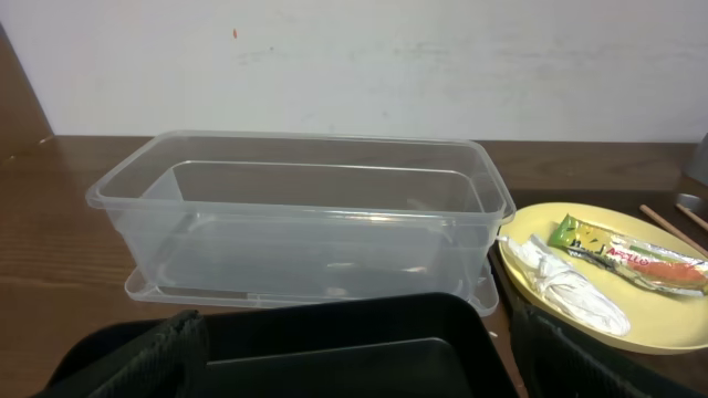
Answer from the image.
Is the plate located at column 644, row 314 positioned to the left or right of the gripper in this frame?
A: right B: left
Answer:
A
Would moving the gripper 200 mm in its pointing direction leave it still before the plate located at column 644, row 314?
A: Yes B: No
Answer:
B
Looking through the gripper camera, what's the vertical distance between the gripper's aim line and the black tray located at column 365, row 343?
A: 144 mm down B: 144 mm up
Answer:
A
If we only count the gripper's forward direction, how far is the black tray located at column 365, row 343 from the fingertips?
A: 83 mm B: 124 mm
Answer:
B
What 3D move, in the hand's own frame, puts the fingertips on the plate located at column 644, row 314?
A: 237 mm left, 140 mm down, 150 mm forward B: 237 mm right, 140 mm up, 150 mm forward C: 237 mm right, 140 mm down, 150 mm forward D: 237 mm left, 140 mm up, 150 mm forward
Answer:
C
